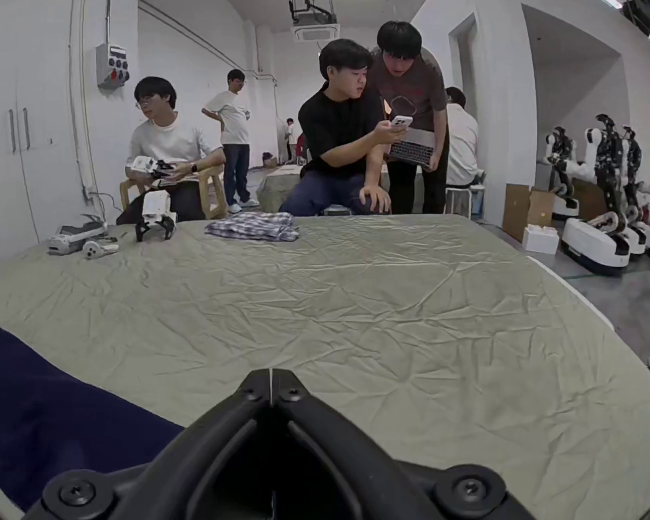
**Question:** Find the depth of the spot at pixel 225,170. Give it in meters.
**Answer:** 3.10

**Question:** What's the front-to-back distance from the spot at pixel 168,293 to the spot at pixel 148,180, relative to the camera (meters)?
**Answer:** 0.79

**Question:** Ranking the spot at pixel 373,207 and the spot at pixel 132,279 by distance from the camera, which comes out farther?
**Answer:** spot at pixel 373,207

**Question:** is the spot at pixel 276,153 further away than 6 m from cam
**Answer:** yes

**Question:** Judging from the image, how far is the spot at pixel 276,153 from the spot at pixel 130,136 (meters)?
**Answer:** 7.74

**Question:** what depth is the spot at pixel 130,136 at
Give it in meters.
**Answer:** 2.01

